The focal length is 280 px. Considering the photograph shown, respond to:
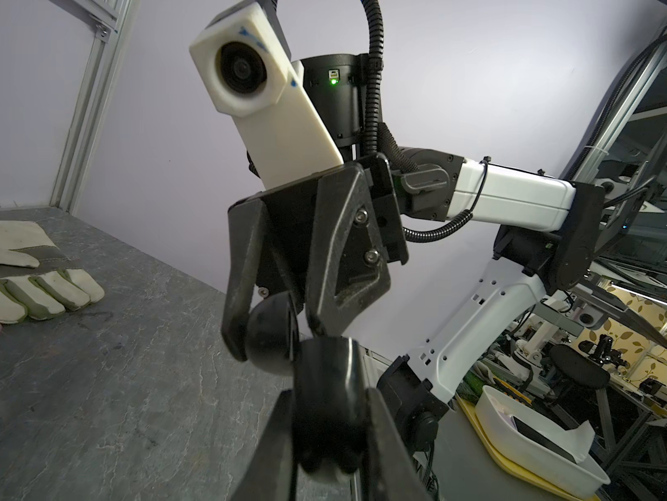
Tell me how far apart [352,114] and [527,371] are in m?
1.28

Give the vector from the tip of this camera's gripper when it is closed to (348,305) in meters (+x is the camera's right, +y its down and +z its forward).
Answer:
(0.010, -0.029, 0.017)

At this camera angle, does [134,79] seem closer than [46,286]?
No

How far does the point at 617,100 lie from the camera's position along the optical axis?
609 mm

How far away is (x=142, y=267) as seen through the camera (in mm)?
551

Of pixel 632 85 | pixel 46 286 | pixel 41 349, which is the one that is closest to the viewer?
pixel 41 349

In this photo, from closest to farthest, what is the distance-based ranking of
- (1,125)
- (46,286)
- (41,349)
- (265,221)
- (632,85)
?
1. (265,221)
2. (41,349)
3. (46,286)
4. (1,125)
5. (632,85)

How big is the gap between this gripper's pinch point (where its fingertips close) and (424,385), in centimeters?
30.2

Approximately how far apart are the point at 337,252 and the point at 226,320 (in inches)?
1.91

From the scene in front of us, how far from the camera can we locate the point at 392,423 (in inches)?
3.08

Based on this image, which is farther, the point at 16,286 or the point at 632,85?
the point at 632,85

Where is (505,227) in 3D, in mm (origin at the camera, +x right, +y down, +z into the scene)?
(226, -28, 380)

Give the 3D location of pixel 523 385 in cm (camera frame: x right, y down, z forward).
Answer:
(71.6, 47.7, 110.2)

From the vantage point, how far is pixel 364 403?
80 millimetres

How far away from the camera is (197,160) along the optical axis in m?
0.64

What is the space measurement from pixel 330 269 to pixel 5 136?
72.6 centimetres

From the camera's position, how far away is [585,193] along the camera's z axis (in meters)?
0.32

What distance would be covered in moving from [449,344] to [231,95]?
1.158 ft

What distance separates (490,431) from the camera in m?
0.62

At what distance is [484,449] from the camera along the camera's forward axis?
604mm

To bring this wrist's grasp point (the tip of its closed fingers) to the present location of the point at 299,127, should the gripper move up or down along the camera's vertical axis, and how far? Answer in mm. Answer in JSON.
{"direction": "up", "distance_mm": 102}

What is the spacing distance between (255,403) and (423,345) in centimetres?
25.1

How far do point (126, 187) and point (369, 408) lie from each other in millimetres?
775

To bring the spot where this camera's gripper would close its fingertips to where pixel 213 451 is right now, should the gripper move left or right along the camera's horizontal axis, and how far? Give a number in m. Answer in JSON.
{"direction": "left", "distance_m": 0.133}

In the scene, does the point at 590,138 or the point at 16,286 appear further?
the point at 590,138

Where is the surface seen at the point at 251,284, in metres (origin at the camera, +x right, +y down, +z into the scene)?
(-0.031, 0.012, 0.104)

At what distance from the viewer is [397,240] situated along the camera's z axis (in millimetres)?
146
